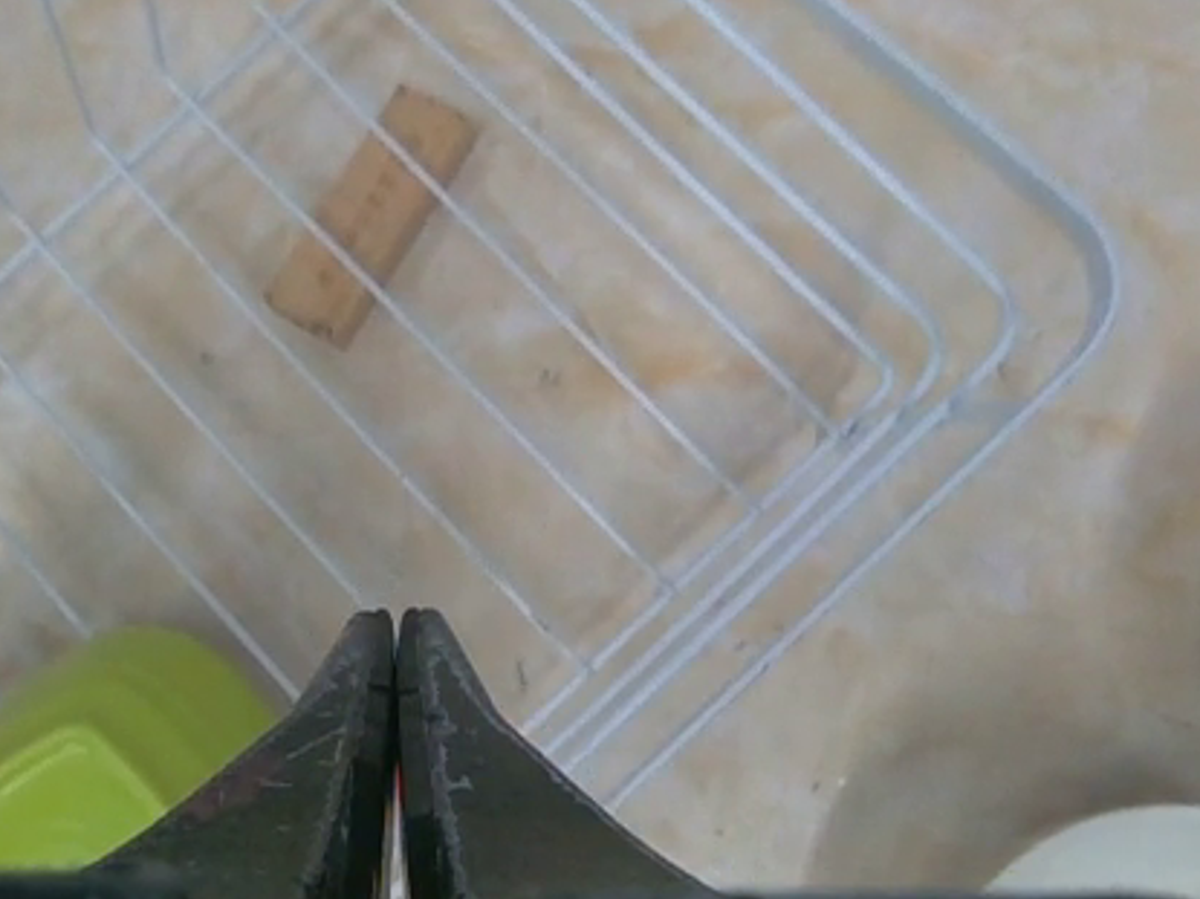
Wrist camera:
in this photo, which way does the wooden block at (374, 206) have to slide to end up at the small lime-green bowl at (137, 715): right or left?
left
With the gripper fingers opening to 45 mm, is the wooden block at (374, 206) narrow enough to fit between them? Return a boolean.
True
